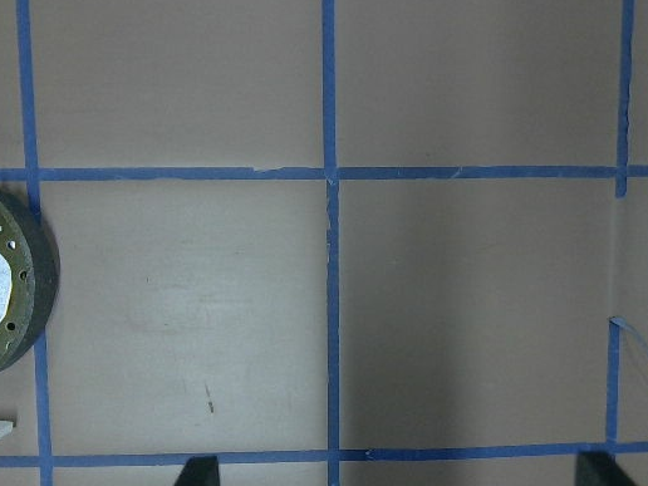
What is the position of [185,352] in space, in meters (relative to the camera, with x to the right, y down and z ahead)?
(-0.116, 0.092, 0.495)

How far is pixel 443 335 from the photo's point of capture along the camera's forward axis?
49.3 centimetres

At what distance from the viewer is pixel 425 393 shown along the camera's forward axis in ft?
1.64

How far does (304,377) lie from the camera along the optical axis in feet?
1.63

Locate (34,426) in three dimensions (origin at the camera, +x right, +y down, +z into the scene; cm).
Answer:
(-24.5, 15.5, 50.5)

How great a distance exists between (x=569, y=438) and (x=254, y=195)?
348 millimetres

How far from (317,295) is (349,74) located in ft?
0.59

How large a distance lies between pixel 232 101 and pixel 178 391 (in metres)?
0.24

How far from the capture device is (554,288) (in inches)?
19.16

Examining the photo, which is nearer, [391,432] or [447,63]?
[447,63]

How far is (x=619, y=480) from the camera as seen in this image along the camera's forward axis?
0.399ft

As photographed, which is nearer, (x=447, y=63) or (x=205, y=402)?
(x=447, y=63)

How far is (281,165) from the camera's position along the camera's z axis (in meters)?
0.47

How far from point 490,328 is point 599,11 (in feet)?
0.88

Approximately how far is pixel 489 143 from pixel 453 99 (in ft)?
0.15

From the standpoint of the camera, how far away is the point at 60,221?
0.48 meters

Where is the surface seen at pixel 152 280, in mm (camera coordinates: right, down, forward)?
(-140, 31, 487)

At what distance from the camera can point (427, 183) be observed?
0.47 m

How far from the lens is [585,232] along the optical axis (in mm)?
480

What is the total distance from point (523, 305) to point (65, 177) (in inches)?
15.25
